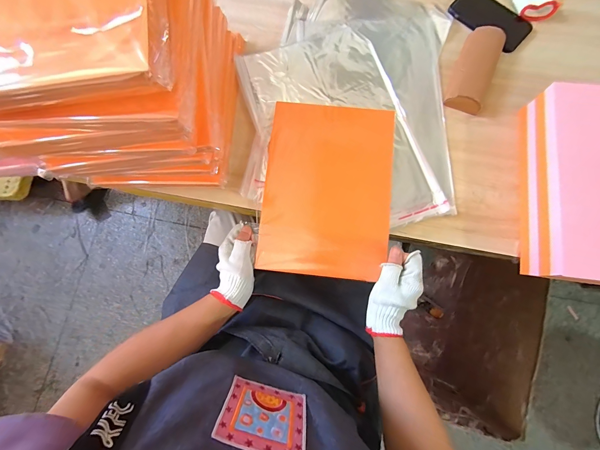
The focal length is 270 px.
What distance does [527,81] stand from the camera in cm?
52.1

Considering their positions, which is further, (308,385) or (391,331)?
(391,331)

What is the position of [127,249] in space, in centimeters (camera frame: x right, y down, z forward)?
(-76.5, 10.8, 121.0)

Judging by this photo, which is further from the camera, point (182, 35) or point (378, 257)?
point (378, 257)

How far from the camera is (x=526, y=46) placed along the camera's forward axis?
54.4cm

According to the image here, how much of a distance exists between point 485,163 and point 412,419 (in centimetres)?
42.5

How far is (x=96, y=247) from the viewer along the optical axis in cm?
119.4

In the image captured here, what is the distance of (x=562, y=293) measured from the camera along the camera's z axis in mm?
1379

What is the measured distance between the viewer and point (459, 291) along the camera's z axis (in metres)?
1.19

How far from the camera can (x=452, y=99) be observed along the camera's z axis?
19.37 inches

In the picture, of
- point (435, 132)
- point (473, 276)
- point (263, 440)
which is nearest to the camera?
point (263, 440)

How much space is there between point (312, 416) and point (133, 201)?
1267mm

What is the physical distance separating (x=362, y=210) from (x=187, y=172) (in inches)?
11.15

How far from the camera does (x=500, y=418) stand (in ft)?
2.59

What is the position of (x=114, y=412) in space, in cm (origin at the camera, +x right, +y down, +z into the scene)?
(-14.8, 14.9, 21.7)

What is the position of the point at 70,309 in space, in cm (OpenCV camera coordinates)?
(-99.4, 36.6, 118.0)

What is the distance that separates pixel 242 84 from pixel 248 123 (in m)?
0.08

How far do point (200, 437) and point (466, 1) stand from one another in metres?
0.82

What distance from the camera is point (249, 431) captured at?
0.24m

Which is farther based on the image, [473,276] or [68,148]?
[473,276]

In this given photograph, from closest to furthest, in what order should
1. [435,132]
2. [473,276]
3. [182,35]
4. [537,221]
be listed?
[182,35], [537,221], [435,132], [473,276]

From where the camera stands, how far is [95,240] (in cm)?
119.6

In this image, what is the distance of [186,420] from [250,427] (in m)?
0.06
